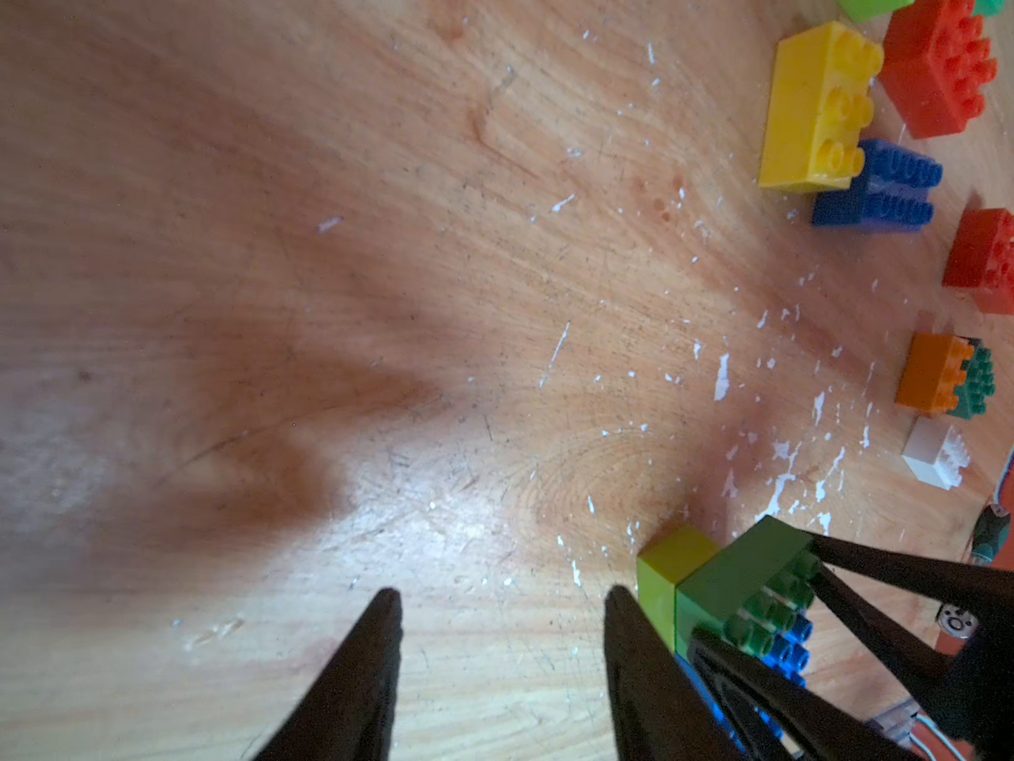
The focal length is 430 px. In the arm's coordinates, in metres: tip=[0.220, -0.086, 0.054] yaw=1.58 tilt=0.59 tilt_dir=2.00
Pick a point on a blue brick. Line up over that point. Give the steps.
Blue brick: pixel (882, 204)
Where the gripper would land: (432, 520)
Gap right in the picture ≈ 0.197 m
Gap up in the picture ≈ 0.091 m
Picture right, in the arm's axes = (cos(yaw), sin(yaw)) = (cos(1.58), sin(1.58)) = (-0.009, 1.000)
Picture up, in the arm's axes = (-sin(yaw), cos(yaw)) = (-1.000, -0.009)
Move = gap right × picture right + gap up × picture up = 0.197 × (-0.009, 1.000) + 0.091 × (-1.000, -0.009) = (-0.093, 0.196) m
Target = tip + move = (0.220, -0.086) + (-0.093, 0.196) = (0.127, 0.110) m
Length of the move = √((-0.093)² + 0.196²) = 0.217 m
Lined up already (within 0.02 m)? 0.217 ≥ 0.02, so no
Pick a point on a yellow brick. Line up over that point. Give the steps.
Yellow brick: pixel (827, 61)
Where the gripper would land: (432, 520)
Gap right in the picture ≈ 0.142 m
Gap up in the picture ≈ 0.133 m
Picture right, in the arm's axes = (cos(yaw), sin(yaw)) = (cos(1.58), sin(1.58)) = (-0.009, 1.000)
Picture up, in the arm's axes = (-sin(yaw), cos(yaw)) = (-1.000, -0.009)
Move = gap right × picture right + gap up × picture up = 0.142 × (-0.009, 1.000) + 0.133 × (-1.000, -0.009) = (-0.134, 0.141) m
Target = tip + move = (0.220, -0.086) + (-0.134, 0.141) = (0.086, 0.055) m
Length of the move = √((-0.134)² + 0.141²) = 0.195 m
Lined up already (within 0.02 m)? 0.195 ≥ 0.02, so no
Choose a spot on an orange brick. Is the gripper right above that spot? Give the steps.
Orange brick: pixel (933, 376)
Where the gripper would land: (432, 520)
Gap right in the picture ≈ 0.341 m
Gap up in the picture ≈ -0.001 m
Picture right, in the arm's axes = (cos(yaw), sin(yaw)) = (cos(1.58), sin(1.58)) = (-0.009, 1.000)
Picture up, in the arm's axes = (-sin(yaw), cos(yaw)) = (-1.000, -0.009)
Move = gap right × picture right + gap up × picture up = 0.341 × (-0.009, 1.000) + (-0.001) × (-1.000, -0.009) = (-0.002, 0.341) m
Target = tip + move = (0.220, -0.086) + (-0.002, 0.341) = (0.218, 0.255) m
Length of the move = √((-0.002)² + 0.341²) = 0.341 m
Lined up (within 0.02 m)? 0.341 ≥ 0.02, so no
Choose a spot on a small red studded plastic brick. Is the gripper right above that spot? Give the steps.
Small red studded plastic brick: pixel (936, 70)
Where the gripper would land: (432, 520)
Gap right in the picture ≈ 0.234 m
Gap up in the picture ≈ 0.147 m
Picture right, in the arm's axes = (cos(yaw), sin(yaw)) = (cos(1.58), sin(1.58)) = (-0.009, 1.000)
Picture up, in the arm's axes = (-sin(yaw), cos(yaw)) = (-1.000, -0.009)
Move = gap right × picture right + gap up × picture up = 0.234 × (-0.009, 1.000) + 0.147 × (-1.000, -0.009) = (-0.149, 0.233) m
Target = tip + move = (0.220, -0.086) + (-0.149, 0.233) = (0.071, 0.147) m
Length of the move = √((-0.149)² + 0.233²) = 0.277 m
Lined up (within 0.02 m)? 0.277 ≥ 0.02, so no
